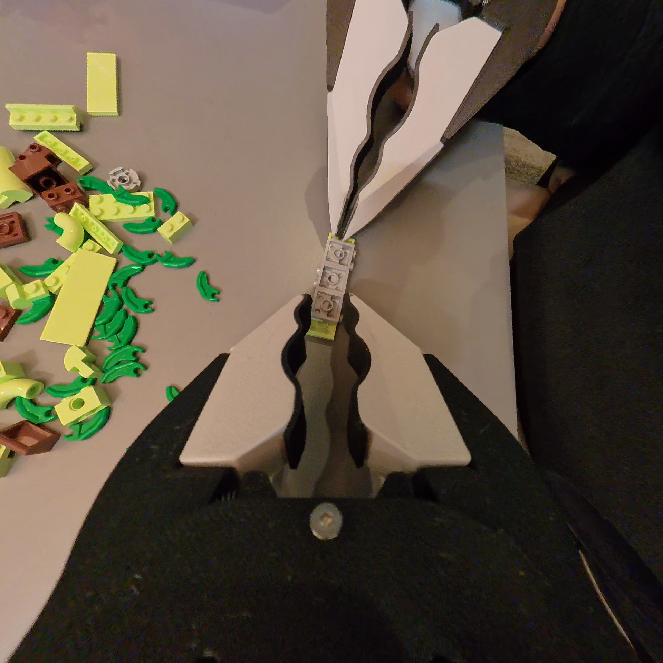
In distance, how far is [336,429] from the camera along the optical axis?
0.475 ft

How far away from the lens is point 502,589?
4.2 cm

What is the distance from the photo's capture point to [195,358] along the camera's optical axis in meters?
0.14

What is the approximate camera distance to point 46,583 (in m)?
0.11

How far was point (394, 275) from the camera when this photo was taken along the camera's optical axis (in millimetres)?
173

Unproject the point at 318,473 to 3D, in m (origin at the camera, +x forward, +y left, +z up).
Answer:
(0.138, 0.006, -0.070)

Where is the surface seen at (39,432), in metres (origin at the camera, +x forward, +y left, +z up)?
(0.123, 0.129, -0.045)

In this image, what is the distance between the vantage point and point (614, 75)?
185 millimetres

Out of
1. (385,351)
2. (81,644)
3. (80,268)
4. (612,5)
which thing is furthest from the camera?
(612,5)

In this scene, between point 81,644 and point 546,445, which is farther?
point 546,445

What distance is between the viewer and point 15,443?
0.11 metres

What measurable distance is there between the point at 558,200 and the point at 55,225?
308mm

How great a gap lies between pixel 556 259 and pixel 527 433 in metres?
0.10

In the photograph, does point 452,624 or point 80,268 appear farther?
point 80,268

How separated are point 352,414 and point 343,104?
0.14 meters

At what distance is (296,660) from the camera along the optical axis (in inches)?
1.44

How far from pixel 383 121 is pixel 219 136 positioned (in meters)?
0.12

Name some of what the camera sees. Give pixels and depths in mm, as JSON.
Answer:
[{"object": "small grey brick strip", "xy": [332, 283], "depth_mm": 157}, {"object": "grey table", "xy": [233, 89], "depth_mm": 191}]
